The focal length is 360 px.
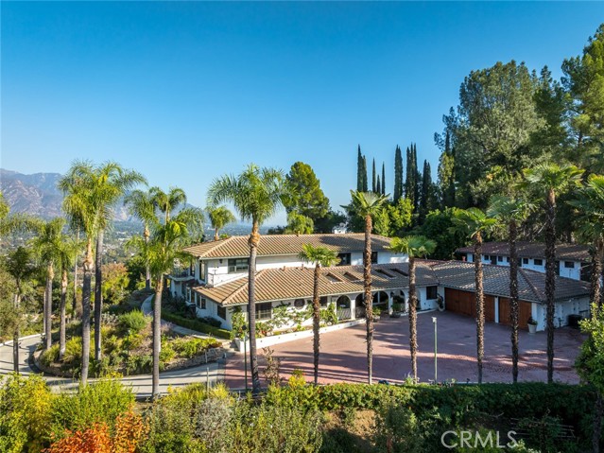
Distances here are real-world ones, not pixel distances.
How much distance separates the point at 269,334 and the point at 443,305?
16057mm

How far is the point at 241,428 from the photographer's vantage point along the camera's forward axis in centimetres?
1019

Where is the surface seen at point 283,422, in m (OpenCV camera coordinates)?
(-0.54, 5.63, 10.27)

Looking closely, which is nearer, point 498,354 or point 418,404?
point 418,404

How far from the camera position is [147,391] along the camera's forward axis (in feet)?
55.5

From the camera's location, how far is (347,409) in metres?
12.9

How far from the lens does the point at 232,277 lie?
29116mm

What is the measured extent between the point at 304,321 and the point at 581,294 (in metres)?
19.5

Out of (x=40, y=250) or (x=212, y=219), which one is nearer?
(x=40, y=250)

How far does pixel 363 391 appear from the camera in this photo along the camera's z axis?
13402 mm

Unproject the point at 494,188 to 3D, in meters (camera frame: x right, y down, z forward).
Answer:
(22.32, -4.37, 41.25)

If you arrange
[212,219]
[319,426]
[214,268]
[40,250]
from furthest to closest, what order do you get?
[212,219] > [214,268] > [40,250] > [319,426]

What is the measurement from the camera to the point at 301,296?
2591 cm

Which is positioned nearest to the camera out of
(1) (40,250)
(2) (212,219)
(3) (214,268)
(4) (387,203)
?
(1) (40,250)

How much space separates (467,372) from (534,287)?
11.1 meters

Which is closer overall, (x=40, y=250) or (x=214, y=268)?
(x=40, y=250)

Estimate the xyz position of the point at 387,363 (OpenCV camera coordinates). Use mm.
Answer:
(4575, 7377, 19180)

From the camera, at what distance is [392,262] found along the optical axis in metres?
37.3

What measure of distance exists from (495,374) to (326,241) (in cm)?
2094

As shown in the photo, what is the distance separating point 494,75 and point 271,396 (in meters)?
48.9

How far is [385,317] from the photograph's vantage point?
2921cm

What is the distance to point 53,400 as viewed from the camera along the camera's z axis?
10469mm

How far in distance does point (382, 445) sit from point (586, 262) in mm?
28954
